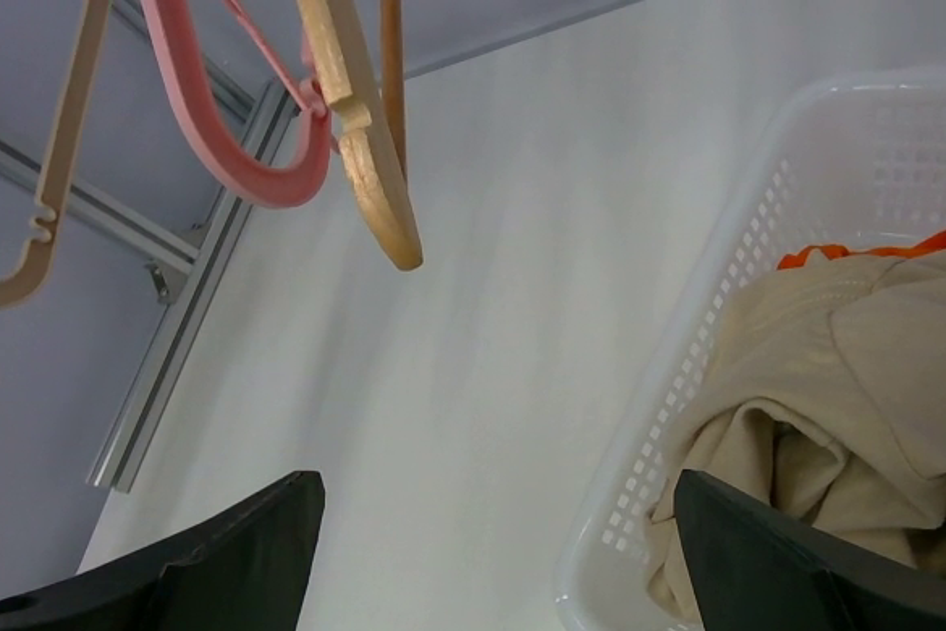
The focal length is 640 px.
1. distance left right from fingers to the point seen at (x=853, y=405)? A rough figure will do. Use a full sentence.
The left-right offset of the point seen at (x=853, y=405) with respect to the end effector is 11 centimetres to the right.
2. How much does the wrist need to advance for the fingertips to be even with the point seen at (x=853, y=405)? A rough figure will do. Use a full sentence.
Along the gripper's pointing direction, the point seen at (x=853, y=405) lies ahead of the fingertips by 4 centimetres.
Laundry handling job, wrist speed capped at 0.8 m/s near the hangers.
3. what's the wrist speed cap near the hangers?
The wrist speed is capped at 0.8 m/s.
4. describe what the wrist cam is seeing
Two dark gripper fingers over a white surface, with a white plastic basket of beige fabric on the right, and pink and wooden hangers at upper left near a metal frame.
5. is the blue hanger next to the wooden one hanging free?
no blue hanger there, it's pink
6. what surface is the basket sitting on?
a plain white surface
